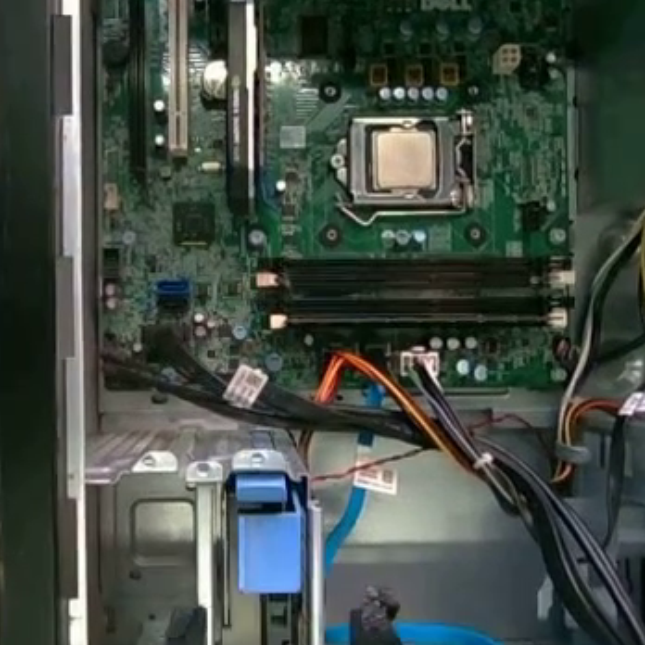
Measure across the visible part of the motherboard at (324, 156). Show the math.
Actual size ≈ 24.5 cm
Edges: (100, 152), (571, 161)
Apparent size = √((571 − 100)² + (161 − 152)²) = 471 px
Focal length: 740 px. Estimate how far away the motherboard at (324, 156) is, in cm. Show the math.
Distance from the camera = focal length × actual size / apparent size = 740 × 24.5 / 471 = 38.5 cm
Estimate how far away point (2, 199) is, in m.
0.224
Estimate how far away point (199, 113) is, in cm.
37.7
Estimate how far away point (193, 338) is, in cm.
37.7
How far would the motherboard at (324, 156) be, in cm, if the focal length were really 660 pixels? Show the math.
Distance from the camera = focal length × actual size / apparent size = 660 × 24.5 / 471 = 34.3 cm
